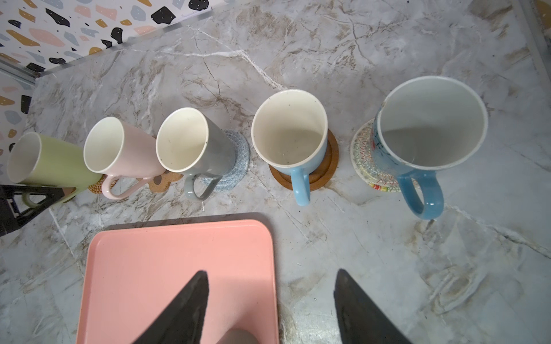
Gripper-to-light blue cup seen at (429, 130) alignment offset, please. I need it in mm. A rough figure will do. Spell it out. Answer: right by one hundred eighty-four millimetres, up by twenty-six millimetres
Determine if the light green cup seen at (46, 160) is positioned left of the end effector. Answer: yes
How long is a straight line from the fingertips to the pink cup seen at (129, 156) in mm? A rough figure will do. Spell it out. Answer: two hundred ninety-one millimetres
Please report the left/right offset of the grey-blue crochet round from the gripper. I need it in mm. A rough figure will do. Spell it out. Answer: left by fifty-nine millimetres
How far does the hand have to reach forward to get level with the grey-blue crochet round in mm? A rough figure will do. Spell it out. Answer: two hundred thirty millimetres
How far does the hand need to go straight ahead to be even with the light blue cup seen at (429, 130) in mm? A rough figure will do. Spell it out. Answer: one hundred fifty-three millimetres
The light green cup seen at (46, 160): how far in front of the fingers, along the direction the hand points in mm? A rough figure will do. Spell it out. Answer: two hundred twenty-seven millimetres
